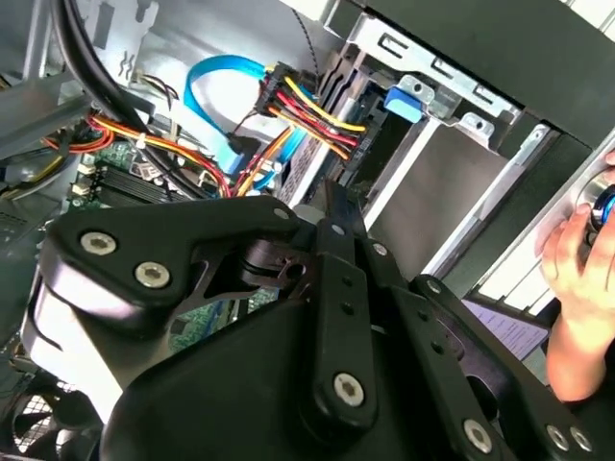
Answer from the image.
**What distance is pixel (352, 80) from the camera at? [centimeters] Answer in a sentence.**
Relative to the camera, pixel (352, 80) sits at a depth of 21.3 centimetres.

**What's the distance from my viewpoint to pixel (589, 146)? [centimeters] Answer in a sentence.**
Pixel (589, 146) lies at roughly 16.7 centimetres from the camera.

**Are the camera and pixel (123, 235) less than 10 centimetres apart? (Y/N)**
Y

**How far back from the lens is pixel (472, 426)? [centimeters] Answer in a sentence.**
The camera's distance to pixel (472, 426) comes out to 6.6 centimetres.

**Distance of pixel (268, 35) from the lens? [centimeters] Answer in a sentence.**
In camera coordinates, pixel (268, 35) has a depth of 29.3 centimetres.

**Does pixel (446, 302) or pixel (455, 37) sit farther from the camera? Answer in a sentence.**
Of the pair pixel (446, 302) and pixel (455, 37), the one farther out is pixel (455, 37).

